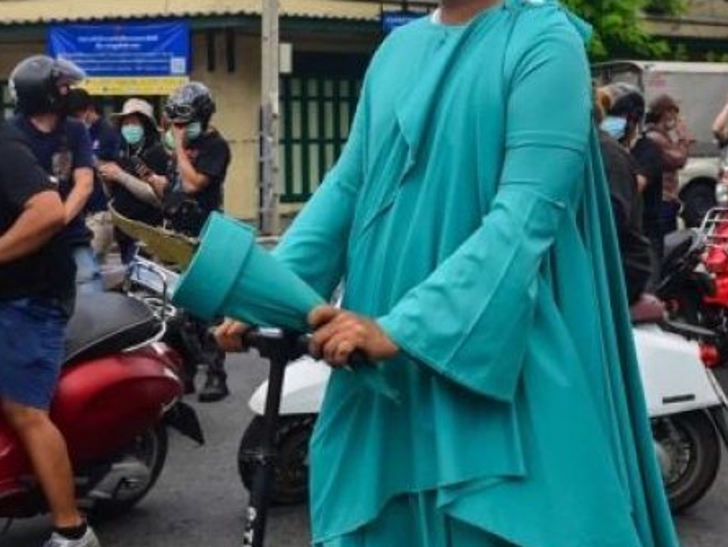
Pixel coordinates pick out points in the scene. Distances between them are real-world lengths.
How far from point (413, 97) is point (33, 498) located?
2.89 m

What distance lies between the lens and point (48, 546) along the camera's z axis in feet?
15.1

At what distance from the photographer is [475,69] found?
2.25 metres

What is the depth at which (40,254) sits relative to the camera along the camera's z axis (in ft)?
14.5

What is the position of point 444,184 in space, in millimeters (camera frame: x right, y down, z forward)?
(134, -149, 2254)

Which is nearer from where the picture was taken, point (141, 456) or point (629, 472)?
point (629, 472)

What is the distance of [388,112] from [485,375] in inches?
21.3

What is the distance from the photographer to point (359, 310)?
2.37 m

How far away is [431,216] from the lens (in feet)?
7.43

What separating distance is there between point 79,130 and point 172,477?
196cm

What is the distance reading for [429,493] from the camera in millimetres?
2234

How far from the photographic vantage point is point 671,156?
28.3 feet

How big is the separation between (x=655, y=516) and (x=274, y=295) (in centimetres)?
84

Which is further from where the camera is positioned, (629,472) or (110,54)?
(110,54)

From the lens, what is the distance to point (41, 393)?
14.7 feet

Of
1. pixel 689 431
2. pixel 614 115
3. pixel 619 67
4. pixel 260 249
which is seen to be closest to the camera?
pixel 260 249

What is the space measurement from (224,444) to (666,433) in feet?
7.39

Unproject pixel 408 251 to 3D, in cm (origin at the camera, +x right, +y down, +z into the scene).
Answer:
(7, -4, 228)

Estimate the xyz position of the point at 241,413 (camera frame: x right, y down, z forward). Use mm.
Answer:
(-653, 742, 7189)

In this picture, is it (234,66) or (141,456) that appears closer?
(141,456)

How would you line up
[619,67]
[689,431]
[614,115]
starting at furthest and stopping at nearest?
[619,67] → [614,115] → [689,431]

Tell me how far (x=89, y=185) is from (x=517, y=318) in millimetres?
4738

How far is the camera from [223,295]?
6.83 ft
